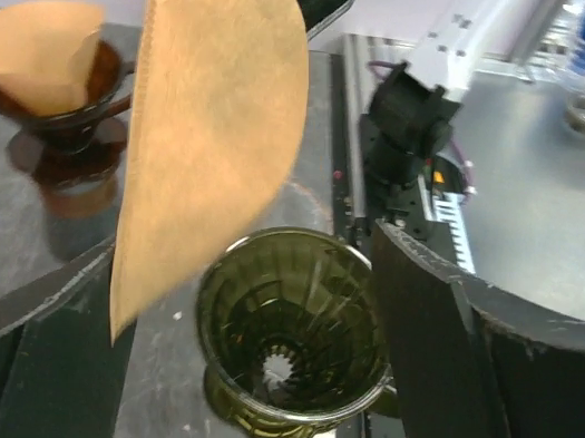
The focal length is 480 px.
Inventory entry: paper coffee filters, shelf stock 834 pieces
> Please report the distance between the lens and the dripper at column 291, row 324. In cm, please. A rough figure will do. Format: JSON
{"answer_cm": 31}
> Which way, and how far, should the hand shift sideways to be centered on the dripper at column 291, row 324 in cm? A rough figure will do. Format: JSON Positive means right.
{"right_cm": 2}
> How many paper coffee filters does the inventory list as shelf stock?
834 pieces
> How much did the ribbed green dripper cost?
The photo can't tell.
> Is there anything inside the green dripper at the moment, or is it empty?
It looks empty, with its ribbed inside and bottom in view.
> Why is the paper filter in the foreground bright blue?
It isn't blue; the paper filter is a tan-brown colour.
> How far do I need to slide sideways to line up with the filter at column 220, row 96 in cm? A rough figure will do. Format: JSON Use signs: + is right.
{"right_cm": -1}
